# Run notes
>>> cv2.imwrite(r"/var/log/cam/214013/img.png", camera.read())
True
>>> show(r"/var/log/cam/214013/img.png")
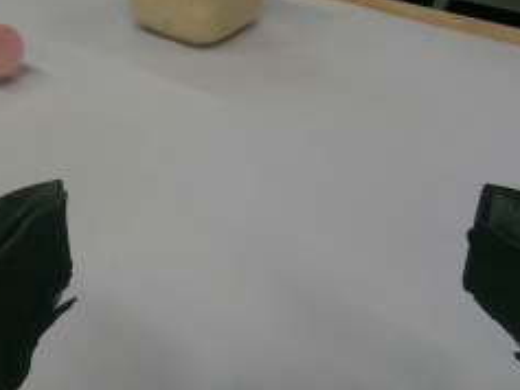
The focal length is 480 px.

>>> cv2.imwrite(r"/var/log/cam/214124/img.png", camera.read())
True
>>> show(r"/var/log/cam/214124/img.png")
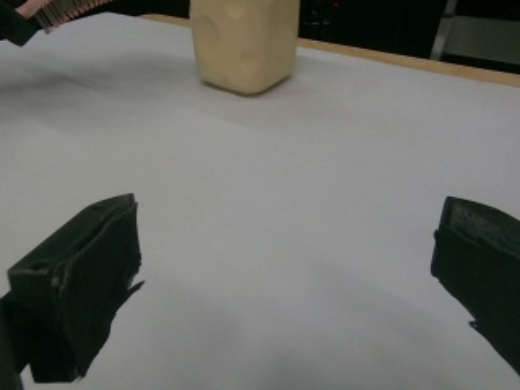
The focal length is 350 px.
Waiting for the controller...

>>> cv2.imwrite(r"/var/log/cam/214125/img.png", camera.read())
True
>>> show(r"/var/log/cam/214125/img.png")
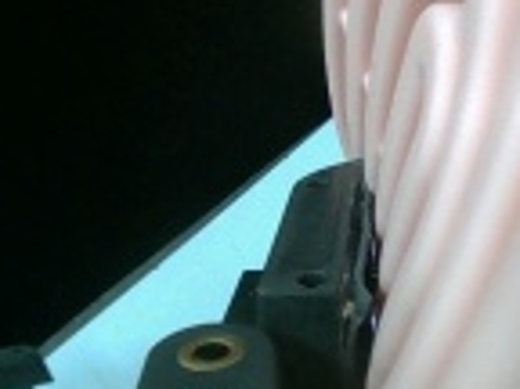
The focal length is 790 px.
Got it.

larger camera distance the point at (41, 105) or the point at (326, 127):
The point at (41, 105).
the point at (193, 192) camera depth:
1262 mm.
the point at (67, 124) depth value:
1148 mm.
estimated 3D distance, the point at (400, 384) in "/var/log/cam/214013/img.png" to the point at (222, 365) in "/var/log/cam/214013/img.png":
59 mm.
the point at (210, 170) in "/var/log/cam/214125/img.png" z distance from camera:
1267 mm.
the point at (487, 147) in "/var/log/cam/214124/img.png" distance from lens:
265 mm.
